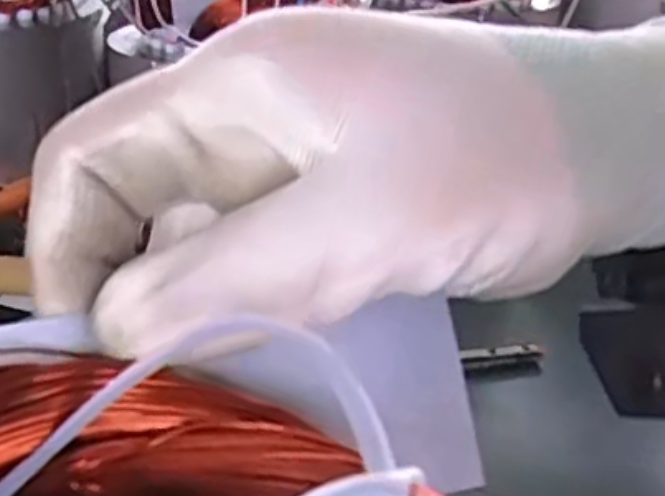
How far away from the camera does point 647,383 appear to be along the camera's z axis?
9.71 inches

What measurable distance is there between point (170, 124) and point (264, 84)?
0.019 metres

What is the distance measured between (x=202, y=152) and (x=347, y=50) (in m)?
0.034

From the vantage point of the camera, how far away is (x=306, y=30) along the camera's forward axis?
177 millimetres

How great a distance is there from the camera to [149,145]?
17.3 centimetres

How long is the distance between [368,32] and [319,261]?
48 mm

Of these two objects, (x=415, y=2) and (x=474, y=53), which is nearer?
(x=474, y=53)

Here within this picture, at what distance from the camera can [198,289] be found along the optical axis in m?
0.159

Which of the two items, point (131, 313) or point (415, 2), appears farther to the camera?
point (415, 2)

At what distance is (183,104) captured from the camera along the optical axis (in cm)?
17.5

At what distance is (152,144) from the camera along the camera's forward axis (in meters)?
0.173

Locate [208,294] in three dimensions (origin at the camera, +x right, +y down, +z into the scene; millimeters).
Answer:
(-21, 8, 159)

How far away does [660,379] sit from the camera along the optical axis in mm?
245

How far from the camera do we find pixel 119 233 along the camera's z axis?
178mm

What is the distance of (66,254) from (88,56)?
48.6cm

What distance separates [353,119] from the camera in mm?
175

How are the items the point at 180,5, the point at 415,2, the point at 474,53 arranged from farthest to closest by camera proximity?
the point at 415,2 > the point at 180,5 > the point at 474,53

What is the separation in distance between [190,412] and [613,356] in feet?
0.440

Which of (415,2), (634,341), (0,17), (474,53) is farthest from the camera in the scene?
(415,2)

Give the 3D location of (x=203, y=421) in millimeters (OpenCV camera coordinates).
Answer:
(-21, 29, 157)

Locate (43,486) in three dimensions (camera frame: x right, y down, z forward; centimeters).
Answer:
(-4.5, 3.8, 15.0)

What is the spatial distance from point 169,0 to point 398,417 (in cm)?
38.3

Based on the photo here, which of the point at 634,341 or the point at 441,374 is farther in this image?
the point at 634,341
